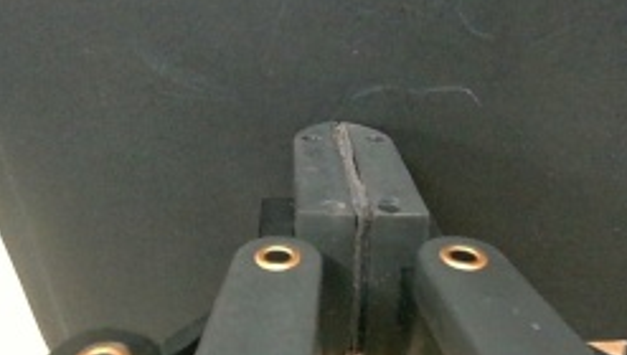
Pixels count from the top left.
The camera is separated from the spot at pixel (552,79) by 10.3 cm.
In this image, the depth of the spot at pixel (473,90) is roughly 10.5 cm.
Relative to the camera, the spot at pixel (305,34) sits at a depth of 10.1 cm.
In the depth comparison of the spot at pixel (341,166) and the spot at pixel (224,107), the closer one is the spot at pixel (341,166).
In camera coordinates, the spot at pixel (265,140) has a depth of 11.2 cm.
